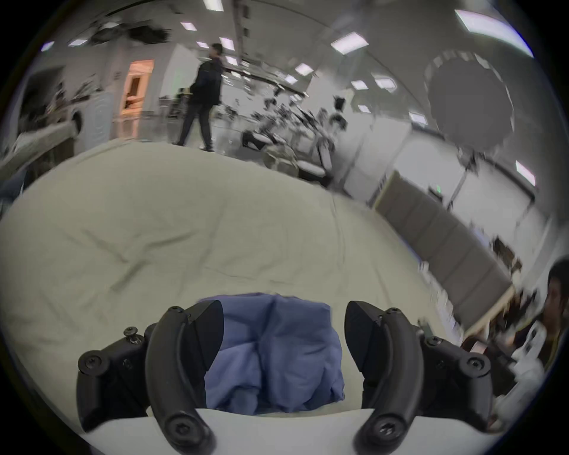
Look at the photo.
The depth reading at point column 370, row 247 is 0.64 meters.
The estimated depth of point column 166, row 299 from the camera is 0.20 meters.
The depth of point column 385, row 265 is 0.57 meters.
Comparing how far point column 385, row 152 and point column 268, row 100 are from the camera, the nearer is point column 385, row 152.
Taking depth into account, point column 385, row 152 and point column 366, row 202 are 0.97 meters apart.
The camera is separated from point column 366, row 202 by 2.72 meters.
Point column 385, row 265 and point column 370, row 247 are 0.10 meters apart.
